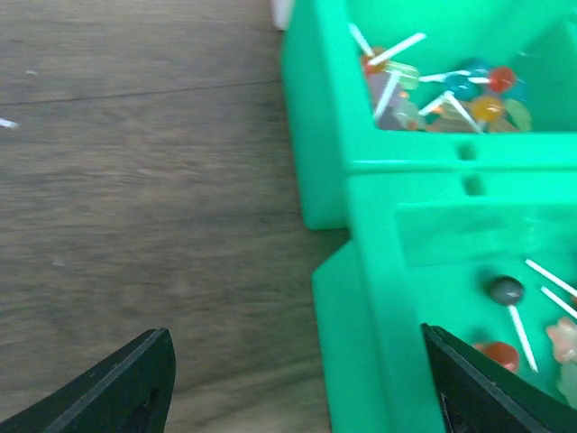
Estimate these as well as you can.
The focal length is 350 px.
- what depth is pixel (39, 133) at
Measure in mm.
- approx. 155 millimetres
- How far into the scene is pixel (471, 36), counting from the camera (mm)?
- approx. 196 millimetres
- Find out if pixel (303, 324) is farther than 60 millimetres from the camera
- yep
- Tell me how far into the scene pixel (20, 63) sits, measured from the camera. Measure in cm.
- approx. 16.5 centimetres
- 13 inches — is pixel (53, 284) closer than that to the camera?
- yep
